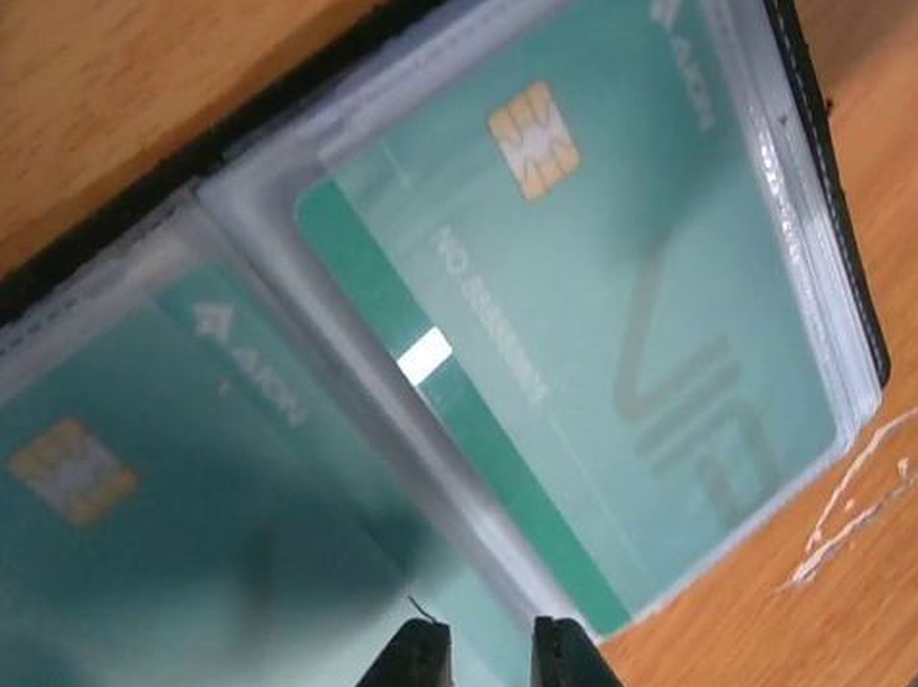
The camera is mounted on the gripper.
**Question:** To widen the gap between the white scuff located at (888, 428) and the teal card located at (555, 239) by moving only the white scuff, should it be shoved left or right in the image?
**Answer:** Right

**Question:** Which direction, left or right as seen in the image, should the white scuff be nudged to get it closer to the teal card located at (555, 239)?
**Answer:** Left

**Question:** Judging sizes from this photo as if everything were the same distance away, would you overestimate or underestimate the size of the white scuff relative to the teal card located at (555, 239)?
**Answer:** Underestimate

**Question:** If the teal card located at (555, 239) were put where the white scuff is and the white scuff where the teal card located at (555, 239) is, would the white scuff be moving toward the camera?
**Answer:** Yes

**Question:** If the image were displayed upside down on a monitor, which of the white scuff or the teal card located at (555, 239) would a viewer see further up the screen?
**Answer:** The white scuff

